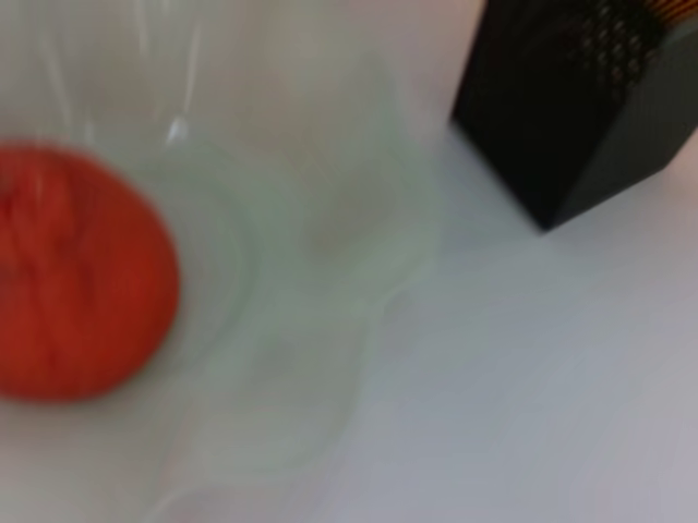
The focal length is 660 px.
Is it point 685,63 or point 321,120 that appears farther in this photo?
point 321,120

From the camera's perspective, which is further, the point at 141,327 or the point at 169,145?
the point at 169,145

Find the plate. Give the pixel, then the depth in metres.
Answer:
(360,361), 0.247 metres

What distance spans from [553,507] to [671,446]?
0.165 ft

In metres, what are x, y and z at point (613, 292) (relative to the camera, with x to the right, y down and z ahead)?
(0.108, 0.011, 0.266)

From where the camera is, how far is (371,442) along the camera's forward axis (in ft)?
0.767

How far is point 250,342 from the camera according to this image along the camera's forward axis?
247 millimetres

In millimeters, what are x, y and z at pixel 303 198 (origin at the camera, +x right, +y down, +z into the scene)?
(-16, -27, 271)

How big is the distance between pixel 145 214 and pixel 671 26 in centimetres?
17.0

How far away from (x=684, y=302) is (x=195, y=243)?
7.68 inches

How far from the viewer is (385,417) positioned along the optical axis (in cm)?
23.8

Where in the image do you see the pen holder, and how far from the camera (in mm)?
(589,109), 223 mm

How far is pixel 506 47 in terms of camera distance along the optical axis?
0.806 feet

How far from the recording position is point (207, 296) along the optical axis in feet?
0.837

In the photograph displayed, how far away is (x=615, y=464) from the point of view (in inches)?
9.23

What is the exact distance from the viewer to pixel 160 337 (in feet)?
0.764

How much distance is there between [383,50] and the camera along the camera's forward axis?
31.8cm

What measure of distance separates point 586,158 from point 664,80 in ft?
0.128

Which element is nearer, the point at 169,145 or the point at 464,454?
the point at 464,454
